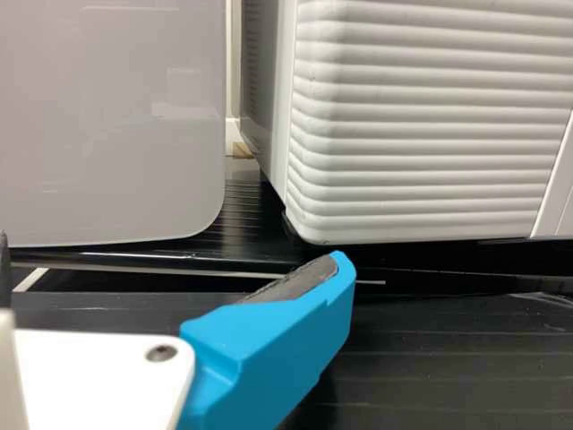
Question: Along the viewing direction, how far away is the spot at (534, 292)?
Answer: 299 millimeters

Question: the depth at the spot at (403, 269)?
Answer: 294 millimeters

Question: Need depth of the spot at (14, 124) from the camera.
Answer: 237 millimeters

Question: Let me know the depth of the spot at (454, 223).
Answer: 259 millimeters

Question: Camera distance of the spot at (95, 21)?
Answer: 220 millimeters

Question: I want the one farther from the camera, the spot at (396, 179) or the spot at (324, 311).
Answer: the spot at (396, 179)

